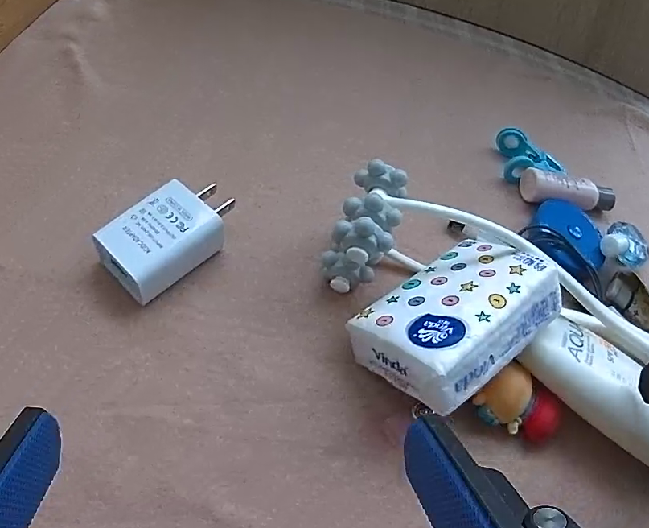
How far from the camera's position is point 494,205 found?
0.889 feet

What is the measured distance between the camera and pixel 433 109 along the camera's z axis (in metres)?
0.312

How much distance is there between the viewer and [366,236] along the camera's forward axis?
0.187 m

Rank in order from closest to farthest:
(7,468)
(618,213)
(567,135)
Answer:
(7,468), (618,213), (567,135)

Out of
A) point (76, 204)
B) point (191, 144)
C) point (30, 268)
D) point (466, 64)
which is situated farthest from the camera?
point (466, 64)

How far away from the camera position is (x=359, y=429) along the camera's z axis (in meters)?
0.187

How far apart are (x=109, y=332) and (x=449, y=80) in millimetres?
286

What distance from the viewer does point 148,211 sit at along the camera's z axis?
198 millimetres

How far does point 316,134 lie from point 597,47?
336mm

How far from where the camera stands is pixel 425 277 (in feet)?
0.646

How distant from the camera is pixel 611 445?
0.201 metres

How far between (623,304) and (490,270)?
0.118 meters

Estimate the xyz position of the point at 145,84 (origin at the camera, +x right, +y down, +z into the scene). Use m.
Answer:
(-0.108, -0.113, 0.280)

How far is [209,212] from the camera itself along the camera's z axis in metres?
0.204

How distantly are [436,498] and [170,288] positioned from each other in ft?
0.490

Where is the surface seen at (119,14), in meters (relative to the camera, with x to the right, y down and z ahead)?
(-0.152, -0.199, 0.328)

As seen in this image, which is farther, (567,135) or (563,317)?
(567,135)

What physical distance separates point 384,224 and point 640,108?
0.394 metres

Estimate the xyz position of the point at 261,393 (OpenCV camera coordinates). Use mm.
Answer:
(-24, 51, 187)

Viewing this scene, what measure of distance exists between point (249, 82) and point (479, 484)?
0.274 meters

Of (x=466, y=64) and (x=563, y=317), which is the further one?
(x=466, y=64)

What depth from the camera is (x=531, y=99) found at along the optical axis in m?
0.350

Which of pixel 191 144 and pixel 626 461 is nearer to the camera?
pixel 626 461
